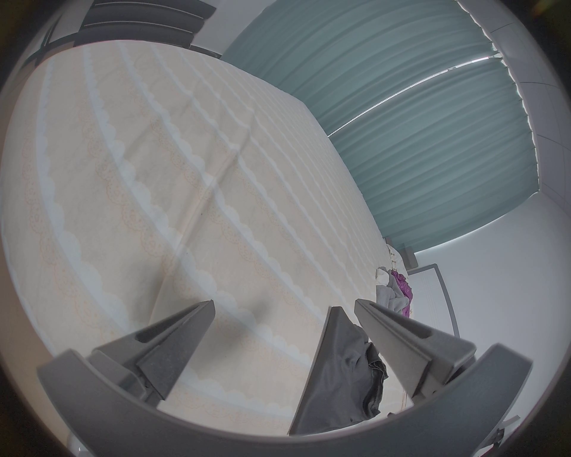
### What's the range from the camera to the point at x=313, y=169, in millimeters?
459 millimeters

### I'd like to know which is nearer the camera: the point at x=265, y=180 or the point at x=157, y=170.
the point at x=157, y=170

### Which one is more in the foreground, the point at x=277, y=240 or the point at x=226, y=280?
the point at x=226, y=280

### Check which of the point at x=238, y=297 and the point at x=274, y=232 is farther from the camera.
the point at x=274, y=232

